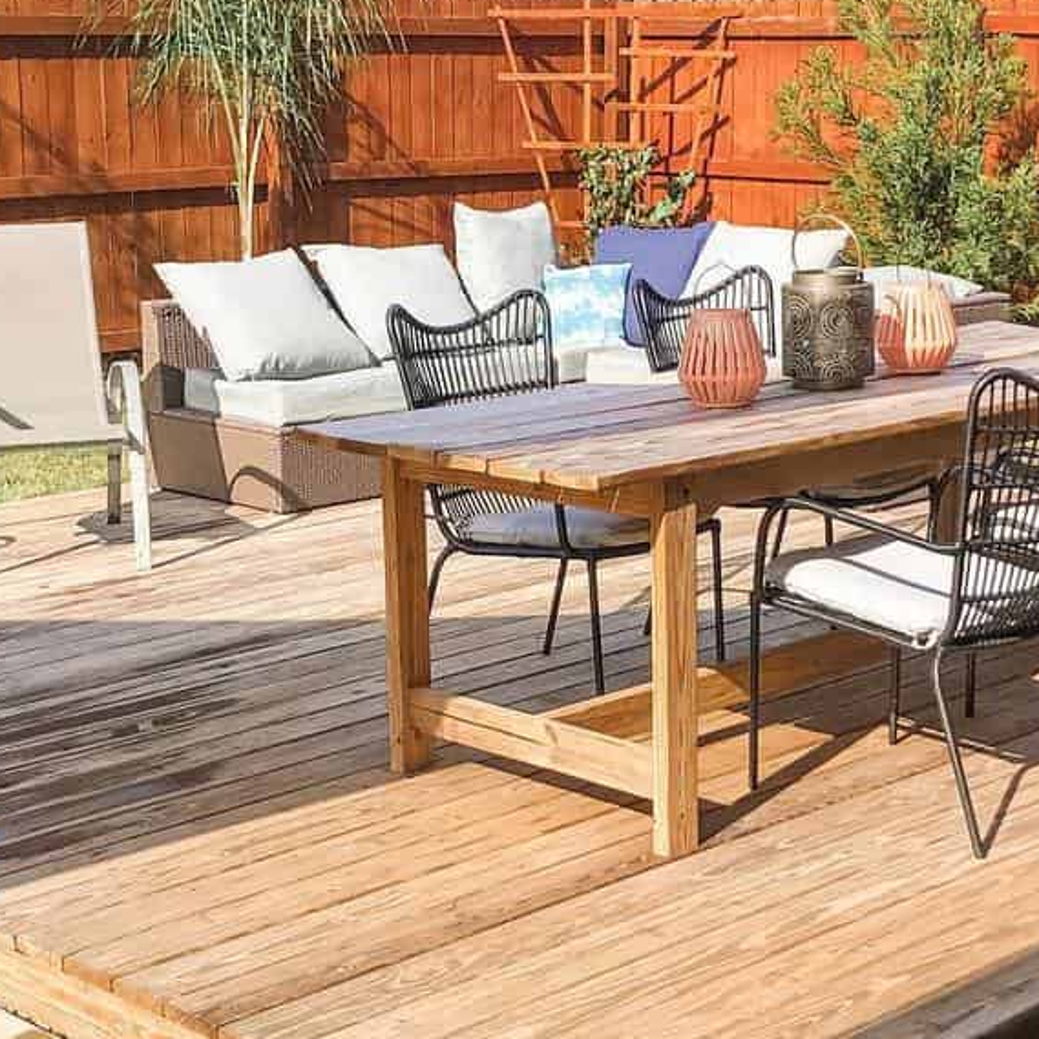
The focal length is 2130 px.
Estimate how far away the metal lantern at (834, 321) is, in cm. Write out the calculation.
Edges: (828, 268), (827, 391)
Actual span ≈ 27.8 cm
Span in pixels = √((828 - 827)² + (391 - 268)²) = 123 px
Depth = focal length · actual span / span in pixels = 2130 · 27.8 / 123 = 481.4 cm
